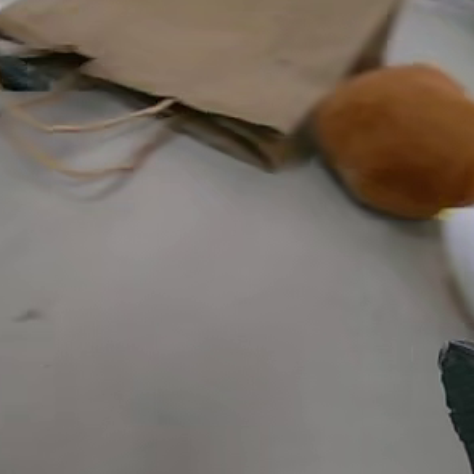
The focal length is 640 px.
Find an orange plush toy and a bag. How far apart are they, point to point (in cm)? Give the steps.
Orange plush toy: pixel (415, 148), depth ≈ 27.8 cm
Bag: pixel (222, 24), depth ≈ 36.5 cm
Offset in the image plane ≈ 11.8 cm
Depth offset = 36.5 − 27.8 = 8.7 cm
Total distance = √(offset in the image plane² + depth offset²) = √(11.8² + 8.7²) = 14.7 cm
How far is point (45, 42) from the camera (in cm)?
36.0
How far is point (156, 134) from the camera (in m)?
0.326
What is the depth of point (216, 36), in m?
0.360
